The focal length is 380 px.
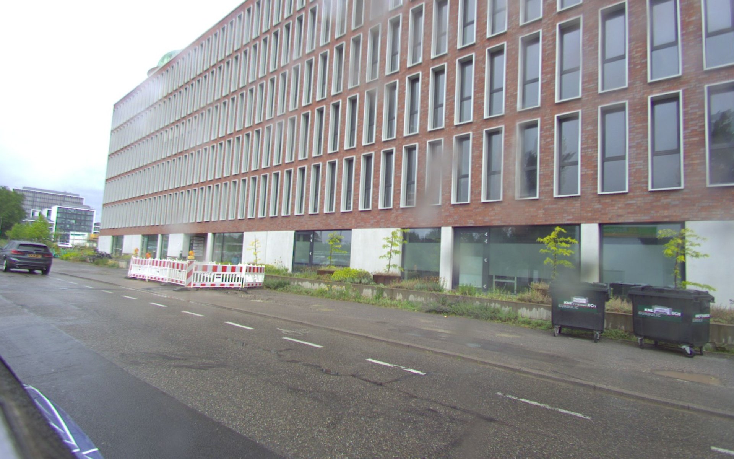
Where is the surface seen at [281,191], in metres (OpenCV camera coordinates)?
(-5.12, -2.29, 24.62)

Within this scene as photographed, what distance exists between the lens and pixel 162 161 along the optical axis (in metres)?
39.1

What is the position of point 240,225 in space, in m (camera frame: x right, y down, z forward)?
(-8.76, -0.22, 27.69)

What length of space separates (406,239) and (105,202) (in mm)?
50695

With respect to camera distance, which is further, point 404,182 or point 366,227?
point 366,227

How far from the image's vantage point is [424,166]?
57.1 feet

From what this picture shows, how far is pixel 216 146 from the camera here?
31.5m

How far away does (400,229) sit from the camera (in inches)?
620

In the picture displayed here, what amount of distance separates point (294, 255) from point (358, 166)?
6.67 meters

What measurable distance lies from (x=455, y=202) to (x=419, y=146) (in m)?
3.30

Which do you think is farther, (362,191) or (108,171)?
(108,171)

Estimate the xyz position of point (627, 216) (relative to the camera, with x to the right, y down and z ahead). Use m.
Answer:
(8.39, -0.36, 12.01)

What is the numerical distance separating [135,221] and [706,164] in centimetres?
4763

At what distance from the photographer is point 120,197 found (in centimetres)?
4767

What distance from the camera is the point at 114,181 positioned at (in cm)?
5035

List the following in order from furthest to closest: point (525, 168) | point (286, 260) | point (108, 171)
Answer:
1. point (108, 171)
2. point (286, 260)
3. point (525, 168)

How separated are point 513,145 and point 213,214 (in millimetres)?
24147

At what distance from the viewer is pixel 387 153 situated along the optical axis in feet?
63.7

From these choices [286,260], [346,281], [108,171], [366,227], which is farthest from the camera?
[108,171]

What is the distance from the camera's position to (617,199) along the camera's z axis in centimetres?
1224

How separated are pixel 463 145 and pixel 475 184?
2.68 meters

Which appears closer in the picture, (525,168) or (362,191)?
(525,168)

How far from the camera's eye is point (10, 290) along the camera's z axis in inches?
420
